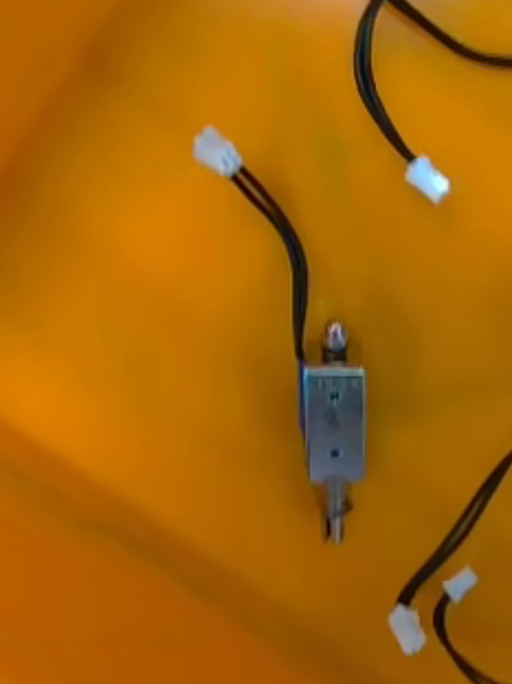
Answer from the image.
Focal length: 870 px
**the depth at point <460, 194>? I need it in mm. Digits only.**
188

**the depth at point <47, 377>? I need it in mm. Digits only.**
210

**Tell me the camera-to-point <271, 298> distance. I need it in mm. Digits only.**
199

